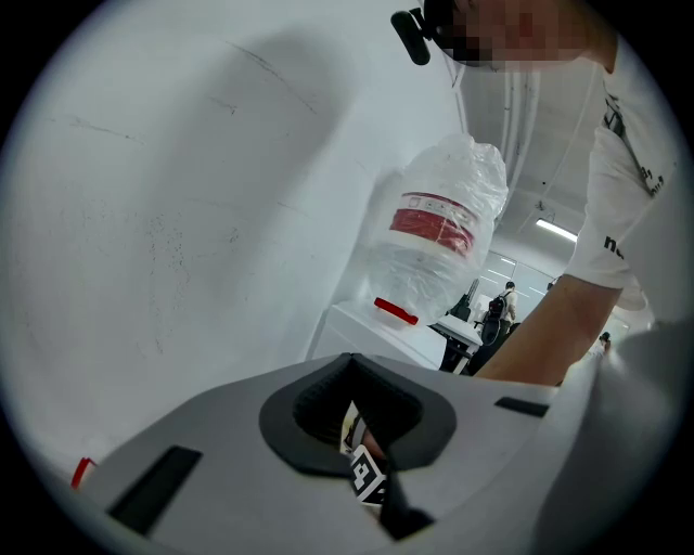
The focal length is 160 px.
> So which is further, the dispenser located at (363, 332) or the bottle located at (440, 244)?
the dispenser
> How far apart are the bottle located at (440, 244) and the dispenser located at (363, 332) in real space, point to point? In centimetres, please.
22.9 cm
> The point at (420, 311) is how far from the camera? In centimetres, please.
30.2 cm
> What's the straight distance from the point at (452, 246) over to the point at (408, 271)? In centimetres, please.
9.9 cm
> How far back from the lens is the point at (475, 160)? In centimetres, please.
23.8 cm
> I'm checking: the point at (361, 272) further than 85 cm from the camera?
nope
